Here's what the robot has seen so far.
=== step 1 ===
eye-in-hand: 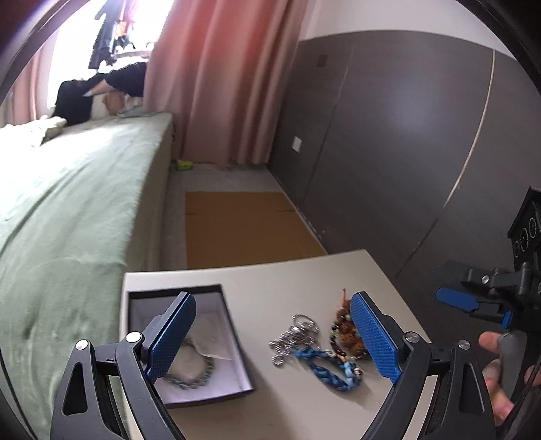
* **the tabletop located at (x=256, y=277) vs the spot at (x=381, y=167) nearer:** tabletop located at (x=256, y=277)
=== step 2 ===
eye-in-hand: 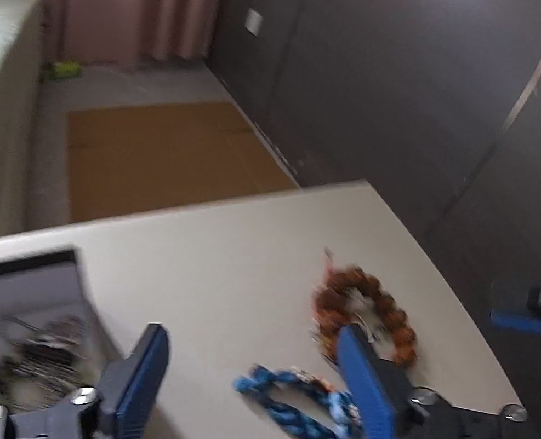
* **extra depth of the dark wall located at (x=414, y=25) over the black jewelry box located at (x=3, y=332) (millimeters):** 463
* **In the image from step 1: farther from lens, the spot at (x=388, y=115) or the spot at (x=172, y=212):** spot at (x=172, y=212)
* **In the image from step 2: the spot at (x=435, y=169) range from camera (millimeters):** 657
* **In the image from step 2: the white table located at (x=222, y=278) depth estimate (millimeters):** 244
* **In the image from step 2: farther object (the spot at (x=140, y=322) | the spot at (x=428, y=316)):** spot at (x=428, y=316)
